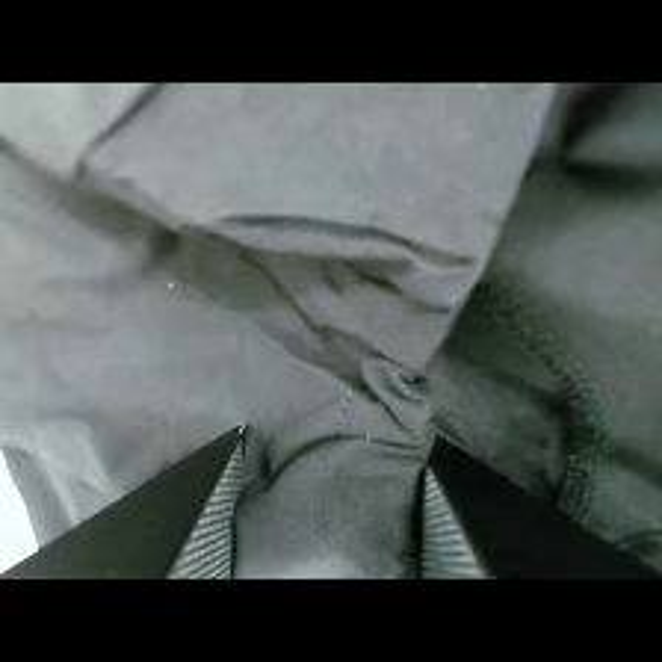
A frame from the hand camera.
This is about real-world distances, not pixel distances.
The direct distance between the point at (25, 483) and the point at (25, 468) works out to 0.003 m.
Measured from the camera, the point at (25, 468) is 0.149 m away.
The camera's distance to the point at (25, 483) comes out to 0.147 m.
